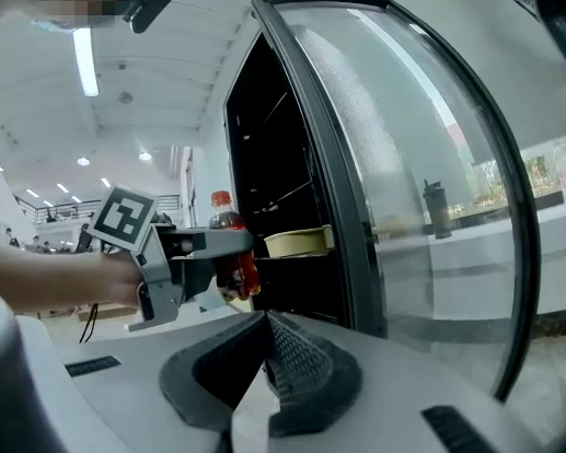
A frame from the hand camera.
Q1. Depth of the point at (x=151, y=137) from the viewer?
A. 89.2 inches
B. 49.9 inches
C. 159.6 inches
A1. A. 89.2 inches

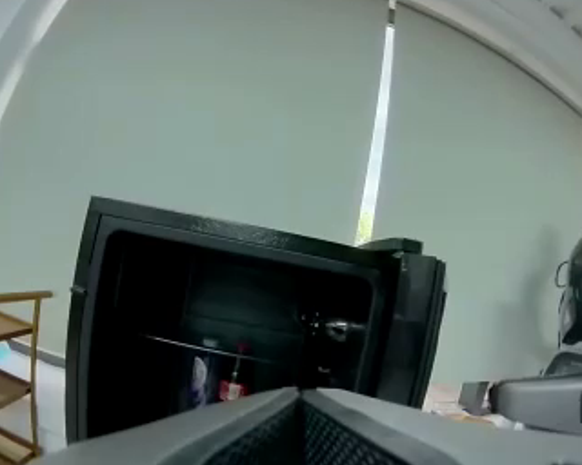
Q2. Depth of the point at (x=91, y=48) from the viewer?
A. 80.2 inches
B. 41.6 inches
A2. B. 41.6 inches

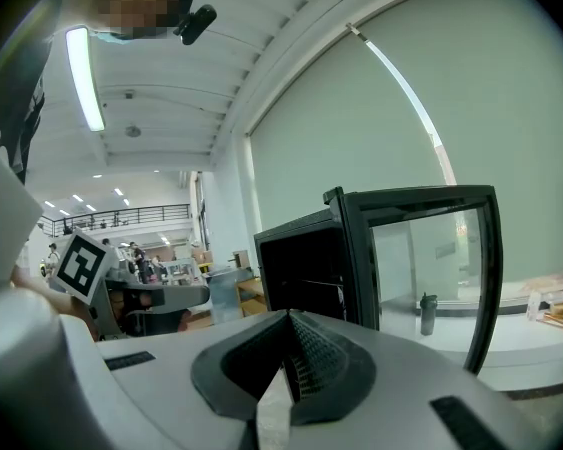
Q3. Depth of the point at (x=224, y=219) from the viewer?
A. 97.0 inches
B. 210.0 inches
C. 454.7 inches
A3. A. 97.0 inches

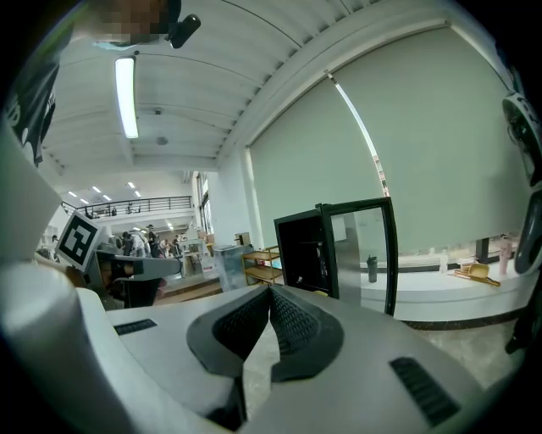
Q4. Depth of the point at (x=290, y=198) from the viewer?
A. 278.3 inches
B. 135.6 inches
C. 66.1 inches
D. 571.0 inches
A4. C. 66.1 inches

